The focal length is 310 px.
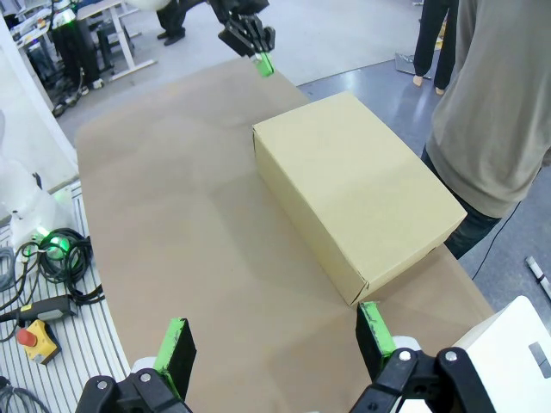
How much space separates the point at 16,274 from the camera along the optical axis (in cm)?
64.3

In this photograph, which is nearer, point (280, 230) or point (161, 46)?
point (280, 230)

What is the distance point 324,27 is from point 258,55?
97.25 inches

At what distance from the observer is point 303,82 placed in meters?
2.023

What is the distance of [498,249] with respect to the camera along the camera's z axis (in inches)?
40.84

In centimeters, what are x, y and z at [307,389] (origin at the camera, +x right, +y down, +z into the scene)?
(5.4, 25.3, 41.0)

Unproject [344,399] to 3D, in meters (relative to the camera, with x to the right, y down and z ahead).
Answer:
(0.107, 0.264, 0.392)

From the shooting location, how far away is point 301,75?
81.08 inches

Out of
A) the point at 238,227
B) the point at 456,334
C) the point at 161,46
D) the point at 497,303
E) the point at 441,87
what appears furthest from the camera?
the point at 161,46

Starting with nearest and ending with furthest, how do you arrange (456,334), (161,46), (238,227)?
(456,334) < (238,227) < (161,46)

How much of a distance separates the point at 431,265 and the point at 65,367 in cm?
74.7

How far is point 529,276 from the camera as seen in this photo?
37.11 inches

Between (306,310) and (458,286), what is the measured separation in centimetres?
25.1

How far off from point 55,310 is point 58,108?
2.390 metres

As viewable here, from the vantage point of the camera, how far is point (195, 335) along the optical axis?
1.573 ft

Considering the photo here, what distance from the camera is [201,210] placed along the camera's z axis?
0.599 metres

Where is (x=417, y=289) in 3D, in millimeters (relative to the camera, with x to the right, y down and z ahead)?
(231, 115, 449)

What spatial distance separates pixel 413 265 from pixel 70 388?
713 mm

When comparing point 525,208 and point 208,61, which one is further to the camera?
point 208,61

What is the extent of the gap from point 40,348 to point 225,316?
0.429 m

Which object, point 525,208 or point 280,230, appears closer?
point 280,230

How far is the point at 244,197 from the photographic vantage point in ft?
1.954

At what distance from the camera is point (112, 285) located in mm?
548
